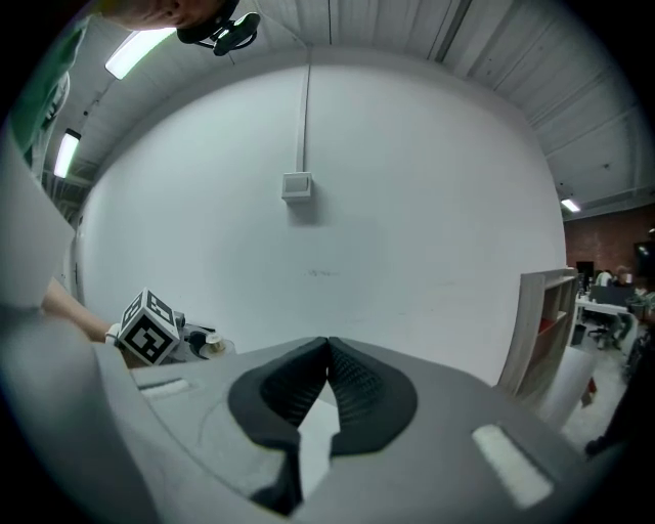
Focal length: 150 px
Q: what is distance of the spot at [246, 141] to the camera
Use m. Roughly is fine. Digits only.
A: 0.49
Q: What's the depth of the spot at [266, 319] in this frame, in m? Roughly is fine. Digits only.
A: 0.47
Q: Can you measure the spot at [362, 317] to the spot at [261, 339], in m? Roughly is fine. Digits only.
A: 0.35
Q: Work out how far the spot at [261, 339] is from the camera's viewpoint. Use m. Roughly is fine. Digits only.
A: 0.47
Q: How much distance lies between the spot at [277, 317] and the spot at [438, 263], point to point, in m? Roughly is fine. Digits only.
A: 0.56
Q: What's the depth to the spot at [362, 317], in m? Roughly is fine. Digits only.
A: 0.46
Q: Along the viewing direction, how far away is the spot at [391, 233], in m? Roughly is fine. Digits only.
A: 0.47
